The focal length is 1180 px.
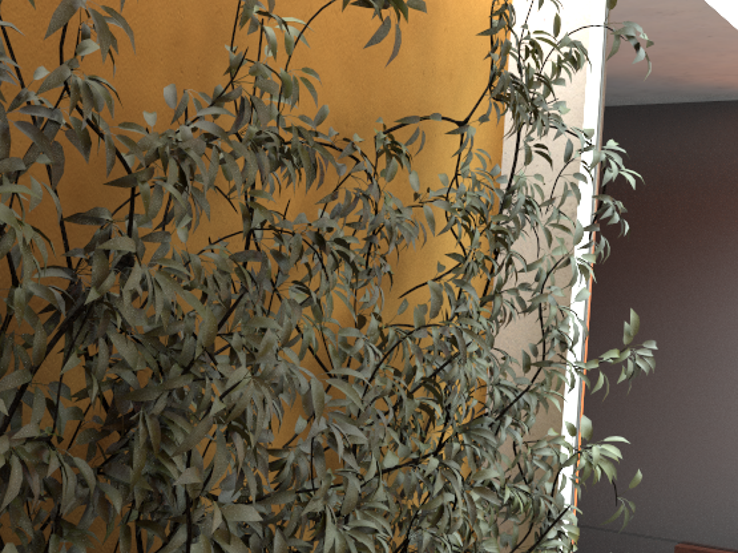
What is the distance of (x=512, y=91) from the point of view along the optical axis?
2.73 m

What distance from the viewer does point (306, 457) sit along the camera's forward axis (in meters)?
2.33

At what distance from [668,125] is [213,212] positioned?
4724 millimetres

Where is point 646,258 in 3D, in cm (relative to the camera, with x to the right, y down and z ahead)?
(153, -9, 672)

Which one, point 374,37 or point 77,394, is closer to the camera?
point 77,394

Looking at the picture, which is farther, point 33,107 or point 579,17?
point 579,17

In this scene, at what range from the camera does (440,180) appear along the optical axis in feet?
9.95

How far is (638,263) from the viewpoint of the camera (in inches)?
265

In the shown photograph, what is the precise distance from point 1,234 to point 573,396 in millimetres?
2314

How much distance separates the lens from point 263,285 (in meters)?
2.22

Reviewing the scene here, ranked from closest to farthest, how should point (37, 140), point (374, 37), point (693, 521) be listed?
point (37, 140) < point (374, 37) < point (693, 521)

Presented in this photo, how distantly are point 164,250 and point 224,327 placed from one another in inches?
7.3

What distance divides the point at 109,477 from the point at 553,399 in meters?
1.68

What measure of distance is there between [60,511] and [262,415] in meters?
0.33

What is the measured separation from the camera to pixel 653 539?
6.62 m

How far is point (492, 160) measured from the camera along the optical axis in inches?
143

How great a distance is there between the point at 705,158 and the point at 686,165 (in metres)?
0.10

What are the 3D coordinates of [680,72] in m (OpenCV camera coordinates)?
(1.48, -0.97, 5.89)

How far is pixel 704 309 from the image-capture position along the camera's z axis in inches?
258

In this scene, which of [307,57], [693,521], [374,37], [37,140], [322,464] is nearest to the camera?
[37,140]

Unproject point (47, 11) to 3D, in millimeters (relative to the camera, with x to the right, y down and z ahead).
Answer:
(-560, -462, 2039)

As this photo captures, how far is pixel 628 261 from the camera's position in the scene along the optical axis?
6774 mm

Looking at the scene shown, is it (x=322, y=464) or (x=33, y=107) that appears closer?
(x=33, y=107)
